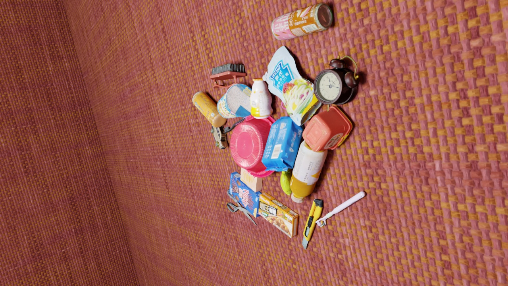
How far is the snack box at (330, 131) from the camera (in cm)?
82.9
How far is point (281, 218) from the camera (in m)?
1.092
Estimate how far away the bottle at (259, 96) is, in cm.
100.2
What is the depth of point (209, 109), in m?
1.218
